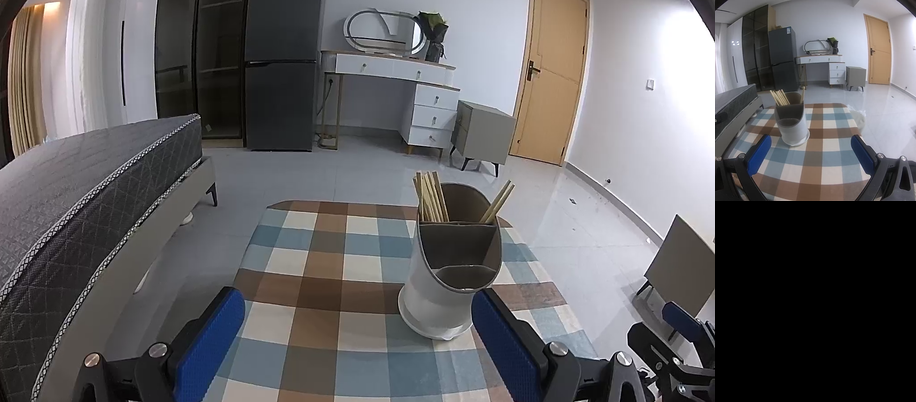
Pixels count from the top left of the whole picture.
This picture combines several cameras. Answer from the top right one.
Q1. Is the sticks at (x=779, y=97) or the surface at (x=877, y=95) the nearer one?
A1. sticks at (x=779, y=97)

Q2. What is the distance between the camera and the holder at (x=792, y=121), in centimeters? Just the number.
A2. 30.7

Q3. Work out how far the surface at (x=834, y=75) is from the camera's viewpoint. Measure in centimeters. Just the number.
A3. 193.2

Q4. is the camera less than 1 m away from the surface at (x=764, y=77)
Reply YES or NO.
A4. NO

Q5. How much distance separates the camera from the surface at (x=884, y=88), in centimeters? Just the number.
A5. 210.6

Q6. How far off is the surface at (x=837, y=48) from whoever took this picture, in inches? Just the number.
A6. 81.1

